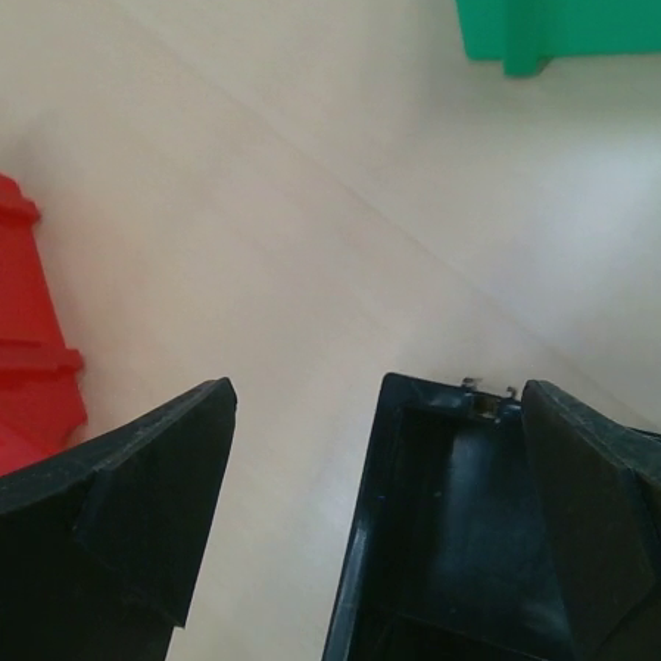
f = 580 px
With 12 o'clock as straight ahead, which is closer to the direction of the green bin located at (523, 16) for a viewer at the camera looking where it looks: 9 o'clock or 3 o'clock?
3 o'clock
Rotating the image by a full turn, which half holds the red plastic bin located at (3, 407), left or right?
left
